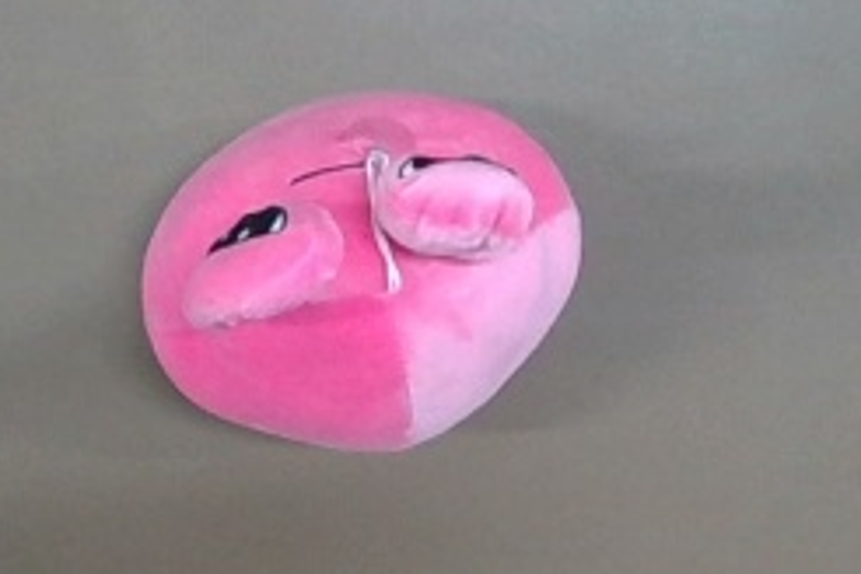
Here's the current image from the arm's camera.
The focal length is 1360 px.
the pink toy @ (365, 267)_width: 19.9 centimetres.
